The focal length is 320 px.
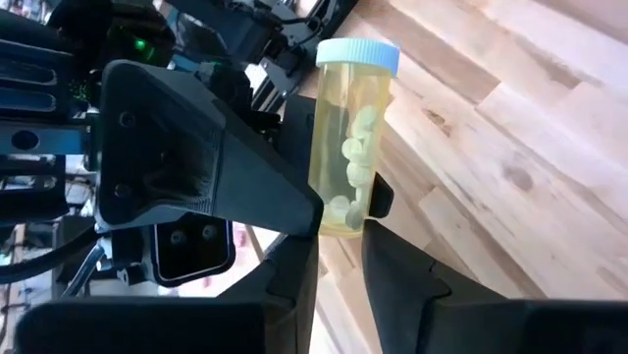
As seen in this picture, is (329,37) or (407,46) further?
(329,37)

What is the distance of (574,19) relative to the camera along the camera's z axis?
340 millimetres

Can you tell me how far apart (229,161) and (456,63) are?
0.409 meters

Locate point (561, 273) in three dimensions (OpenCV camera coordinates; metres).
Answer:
(0.249, 0.095, 0.318)

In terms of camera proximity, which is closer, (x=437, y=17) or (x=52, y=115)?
(x=52, y=115)

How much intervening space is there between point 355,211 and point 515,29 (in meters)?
0.401

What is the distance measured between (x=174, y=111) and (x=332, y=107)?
0.173ft

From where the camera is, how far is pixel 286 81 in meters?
0.616

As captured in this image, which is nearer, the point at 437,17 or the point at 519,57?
the point at 519,57

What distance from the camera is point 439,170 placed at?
0.413 meters

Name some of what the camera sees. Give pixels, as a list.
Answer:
- white cap (358, 53)

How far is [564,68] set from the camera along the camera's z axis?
0.339 metres

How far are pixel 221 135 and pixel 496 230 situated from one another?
1.175ft

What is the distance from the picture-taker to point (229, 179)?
0.104 meters

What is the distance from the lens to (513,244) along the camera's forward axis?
0.348 metres

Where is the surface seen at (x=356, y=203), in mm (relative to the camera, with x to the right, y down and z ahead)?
(13, 8, 106)

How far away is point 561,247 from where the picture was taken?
32.1cm

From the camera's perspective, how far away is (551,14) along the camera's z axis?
354 millimetres
